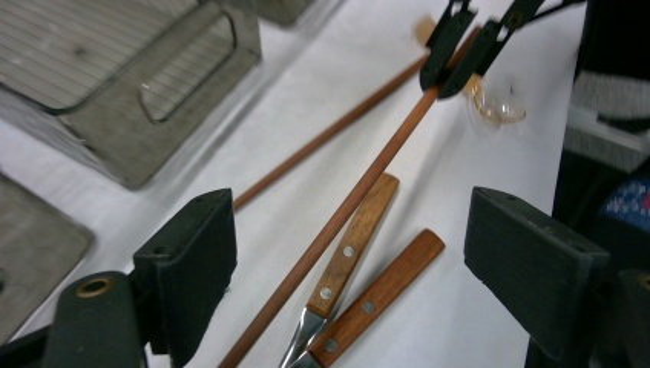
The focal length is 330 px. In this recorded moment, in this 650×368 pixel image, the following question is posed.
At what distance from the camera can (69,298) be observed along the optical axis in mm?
58

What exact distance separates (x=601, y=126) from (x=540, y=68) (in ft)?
3.443

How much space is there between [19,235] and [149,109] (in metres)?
0.085

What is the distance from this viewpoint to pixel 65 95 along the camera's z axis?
0.243 meters

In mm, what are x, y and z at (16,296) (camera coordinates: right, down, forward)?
(-148, 54, 158)

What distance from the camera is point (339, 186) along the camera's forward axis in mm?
221

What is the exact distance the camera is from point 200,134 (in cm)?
23.6

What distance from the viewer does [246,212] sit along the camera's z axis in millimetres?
209

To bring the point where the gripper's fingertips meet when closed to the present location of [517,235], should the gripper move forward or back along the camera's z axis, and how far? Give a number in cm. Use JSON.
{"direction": "back", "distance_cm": 3.6}

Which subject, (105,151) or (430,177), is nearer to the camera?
(105,151)

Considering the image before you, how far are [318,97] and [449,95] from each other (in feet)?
0.372

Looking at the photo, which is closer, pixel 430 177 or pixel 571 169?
pixel 430 177

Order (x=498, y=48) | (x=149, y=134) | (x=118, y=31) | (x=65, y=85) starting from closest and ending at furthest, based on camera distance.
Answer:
(x=498, y=48) < (x=149, y=134) < (x=65, y=85) < (x=118, y=31)

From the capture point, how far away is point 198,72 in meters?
0.210

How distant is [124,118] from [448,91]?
0.170 m

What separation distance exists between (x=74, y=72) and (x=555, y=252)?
321 millimetres

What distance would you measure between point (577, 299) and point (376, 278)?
0.410 feet

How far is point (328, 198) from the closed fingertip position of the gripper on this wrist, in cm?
10.4

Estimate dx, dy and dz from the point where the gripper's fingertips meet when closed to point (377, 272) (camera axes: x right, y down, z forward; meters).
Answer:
(0.021, 0.044, 0.081)

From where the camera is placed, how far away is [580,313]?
64mm

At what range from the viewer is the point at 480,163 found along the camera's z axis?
0.775ft

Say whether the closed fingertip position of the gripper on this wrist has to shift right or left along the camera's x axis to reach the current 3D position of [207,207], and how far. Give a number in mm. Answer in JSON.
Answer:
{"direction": "left", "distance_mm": 40}

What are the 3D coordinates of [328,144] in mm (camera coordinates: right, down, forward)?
(3, -28, 237)

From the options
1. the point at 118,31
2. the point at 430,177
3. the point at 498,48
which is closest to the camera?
the point at 498,48

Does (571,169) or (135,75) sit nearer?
(135,75)

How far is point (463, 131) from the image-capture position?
9.83 inches

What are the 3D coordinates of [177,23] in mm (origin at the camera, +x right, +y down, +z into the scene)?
(-79, -86, 177)
